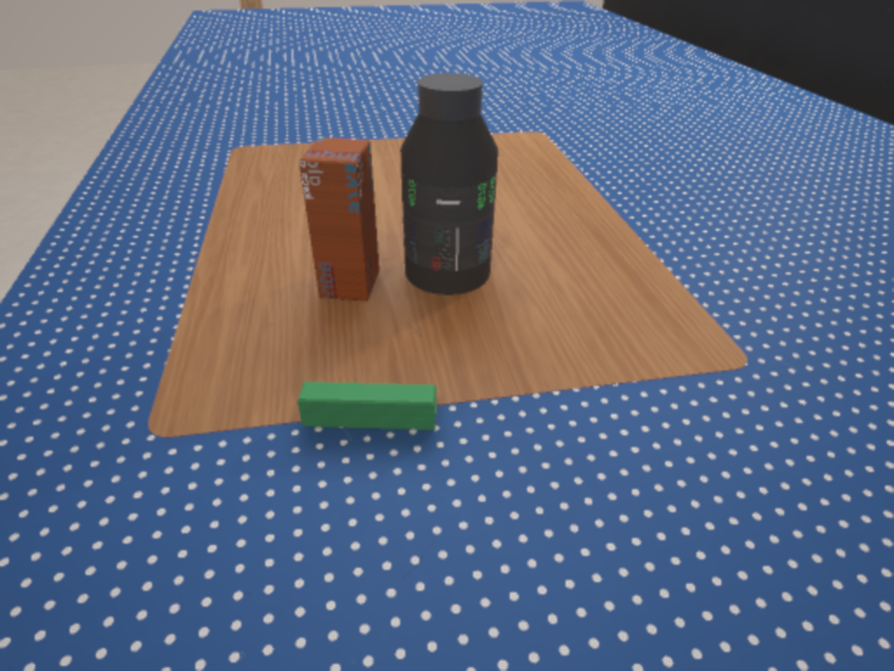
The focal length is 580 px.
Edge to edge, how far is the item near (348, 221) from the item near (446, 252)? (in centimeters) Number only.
1.4
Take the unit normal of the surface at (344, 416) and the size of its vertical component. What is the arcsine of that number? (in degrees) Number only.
0
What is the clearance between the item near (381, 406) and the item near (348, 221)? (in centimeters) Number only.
7.8
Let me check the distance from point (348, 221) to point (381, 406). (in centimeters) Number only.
9.8
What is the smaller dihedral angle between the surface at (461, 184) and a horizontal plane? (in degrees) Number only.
89
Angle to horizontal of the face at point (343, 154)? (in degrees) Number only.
2
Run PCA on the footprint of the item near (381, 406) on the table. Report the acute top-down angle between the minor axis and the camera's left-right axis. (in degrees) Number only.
89
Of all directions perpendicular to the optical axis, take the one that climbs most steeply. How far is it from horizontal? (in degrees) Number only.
52
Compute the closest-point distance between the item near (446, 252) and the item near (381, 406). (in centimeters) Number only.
8.6
